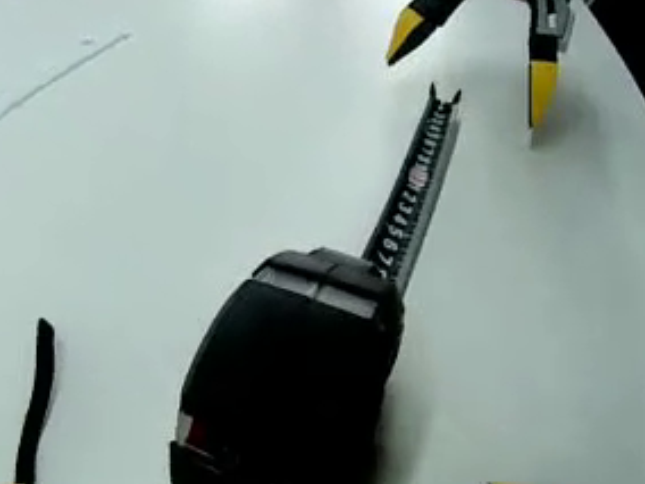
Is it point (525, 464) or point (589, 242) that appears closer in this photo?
point (525, 464)

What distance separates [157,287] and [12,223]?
4.63 inches

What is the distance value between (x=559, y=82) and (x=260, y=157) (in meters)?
0.331

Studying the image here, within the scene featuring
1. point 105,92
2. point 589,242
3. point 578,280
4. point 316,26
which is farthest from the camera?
point 316,26

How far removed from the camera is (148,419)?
0.570ft

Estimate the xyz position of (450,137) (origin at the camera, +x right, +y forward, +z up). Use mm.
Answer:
(90, 323, 72)

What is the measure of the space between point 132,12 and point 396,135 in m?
0.427

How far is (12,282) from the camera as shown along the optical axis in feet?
0.715

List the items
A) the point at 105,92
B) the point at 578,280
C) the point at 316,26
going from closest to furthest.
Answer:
1. the point at 578,280
2. the point at 105,92
3. the point at 316,26

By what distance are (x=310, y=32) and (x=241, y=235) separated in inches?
12.25

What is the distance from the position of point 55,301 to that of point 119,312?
0.037 meters

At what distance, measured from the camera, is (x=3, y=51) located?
18.67 inches

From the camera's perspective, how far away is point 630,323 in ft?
0.716

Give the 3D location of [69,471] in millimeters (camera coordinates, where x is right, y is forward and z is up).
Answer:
(-97, 153, -89)

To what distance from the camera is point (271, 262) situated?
0.128 meters

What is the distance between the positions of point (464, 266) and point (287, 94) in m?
0.206

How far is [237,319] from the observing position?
0.363 ft

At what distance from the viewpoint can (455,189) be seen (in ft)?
0.947

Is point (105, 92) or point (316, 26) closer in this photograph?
point (105, 92)

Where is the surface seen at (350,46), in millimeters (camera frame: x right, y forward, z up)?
(30, 450, 193)

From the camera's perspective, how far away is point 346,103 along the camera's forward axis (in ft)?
1.179

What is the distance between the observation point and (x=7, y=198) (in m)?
0.268

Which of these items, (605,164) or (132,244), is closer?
(132,244)
